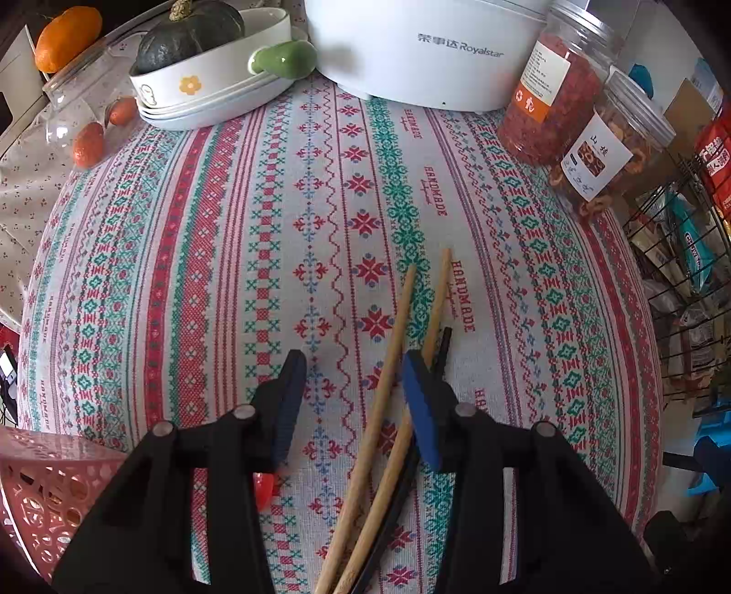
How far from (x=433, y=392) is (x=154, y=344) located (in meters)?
0.143

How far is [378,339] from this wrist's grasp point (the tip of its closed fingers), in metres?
0.016

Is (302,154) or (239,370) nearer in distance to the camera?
(239,370)

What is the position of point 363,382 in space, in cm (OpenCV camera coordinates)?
(0.5, 4.4, 12.5)

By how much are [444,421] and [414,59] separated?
8.29 inches

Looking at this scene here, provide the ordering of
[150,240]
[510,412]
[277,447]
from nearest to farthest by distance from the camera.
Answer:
[277,447], [510,412], [150,240]

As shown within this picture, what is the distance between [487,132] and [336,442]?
25.0 cm

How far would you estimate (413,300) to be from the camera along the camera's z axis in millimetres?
139

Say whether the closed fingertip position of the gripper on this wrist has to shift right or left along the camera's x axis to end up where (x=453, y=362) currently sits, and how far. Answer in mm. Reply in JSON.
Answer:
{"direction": "right", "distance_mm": 50}

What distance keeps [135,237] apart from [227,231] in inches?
3.03

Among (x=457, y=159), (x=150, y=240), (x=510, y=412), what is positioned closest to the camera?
(x=510, y=412)

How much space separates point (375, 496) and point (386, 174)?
18.0 cm

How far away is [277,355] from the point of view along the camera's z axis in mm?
128

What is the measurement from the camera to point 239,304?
0.447 feet

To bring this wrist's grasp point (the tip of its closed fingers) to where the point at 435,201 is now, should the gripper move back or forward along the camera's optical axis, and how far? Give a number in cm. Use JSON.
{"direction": "forward", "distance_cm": 3.2}

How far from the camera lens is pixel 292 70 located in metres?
0.136

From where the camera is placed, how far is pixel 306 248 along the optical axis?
14.9cm

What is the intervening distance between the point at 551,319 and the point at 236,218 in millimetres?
199

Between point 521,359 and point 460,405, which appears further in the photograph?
point 521,359

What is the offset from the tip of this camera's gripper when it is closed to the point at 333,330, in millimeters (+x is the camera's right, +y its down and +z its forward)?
(-9, -14, 3)

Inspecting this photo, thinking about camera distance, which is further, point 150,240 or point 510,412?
point 150,240

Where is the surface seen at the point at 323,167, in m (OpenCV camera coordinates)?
(-0.019, -0.078, 0.171)

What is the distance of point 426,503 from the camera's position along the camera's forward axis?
10.1 centimetres

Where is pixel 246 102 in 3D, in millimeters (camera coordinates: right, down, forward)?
(-83, -144, 173)

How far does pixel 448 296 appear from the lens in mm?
141

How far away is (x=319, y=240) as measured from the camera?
0.151 meters

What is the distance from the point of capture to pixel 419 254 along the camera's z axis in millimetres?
149
